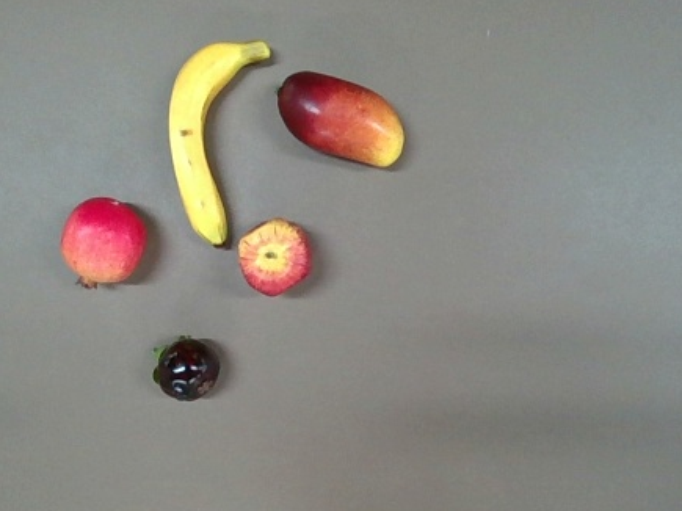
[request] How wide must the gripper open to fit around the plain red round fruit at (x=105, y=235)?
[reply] 0.074m.
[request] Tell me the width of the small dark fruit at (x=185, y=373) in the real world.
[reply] 0.059m.
